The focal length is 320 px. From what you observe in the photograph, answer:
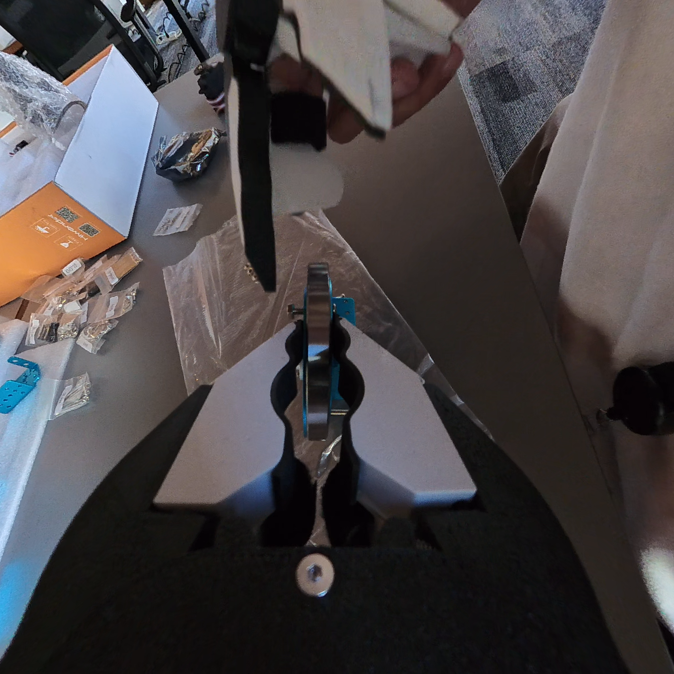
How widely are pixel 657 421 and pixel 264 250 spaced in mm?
187

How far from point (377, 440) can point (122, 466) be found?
0.06 meters

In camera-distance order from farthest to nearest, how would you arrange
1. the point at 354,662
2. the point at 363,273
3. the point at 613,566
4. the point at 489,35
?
the point at 489,35 → the point at 363,273 → the point at 613,566 → the point at 354,662

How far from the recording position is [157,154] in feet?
1.27

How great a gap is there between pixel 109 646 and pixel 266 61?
0.20 metres

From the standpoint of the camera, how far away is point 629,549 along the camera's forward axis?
13.5 cm

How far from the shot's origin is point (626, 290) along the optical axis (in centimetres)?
15.4

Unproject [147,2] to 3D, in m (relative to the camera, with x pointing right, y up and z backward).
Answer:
(-2.217, 3.861, -3.800)

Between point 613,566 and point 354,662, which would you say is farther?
point 613,566

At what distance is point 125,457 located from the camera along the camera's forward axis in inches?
2.71

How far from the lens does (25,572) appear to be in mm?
233

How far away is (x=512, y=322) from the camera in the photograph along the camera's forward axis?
0.19 m

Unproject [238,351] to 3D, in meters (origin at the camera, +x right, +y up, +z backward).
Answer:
(-0.081, -0.012, -0.255)

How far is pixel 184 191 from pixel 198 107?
7.45 inches

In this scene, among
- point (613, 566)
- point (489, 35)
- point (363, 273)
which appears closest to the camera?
point (613, 566)

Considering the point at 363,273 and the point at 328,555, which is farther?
the point at 363,273

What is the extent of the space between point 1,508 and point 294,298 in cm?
33.0

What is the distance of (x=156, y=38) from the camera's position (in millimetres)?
2970

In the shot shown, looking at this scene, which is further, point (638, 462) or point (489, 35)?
point (489, 35)

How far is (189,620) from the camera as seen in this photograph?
1.64 inches

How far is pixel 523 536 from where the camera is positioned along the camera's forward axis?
58 mm

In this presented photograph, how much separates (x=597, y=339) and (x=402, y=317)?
0.10 metres

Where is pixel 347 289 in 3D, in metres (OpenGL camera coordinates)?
(0.006, 0.035, -0.244)
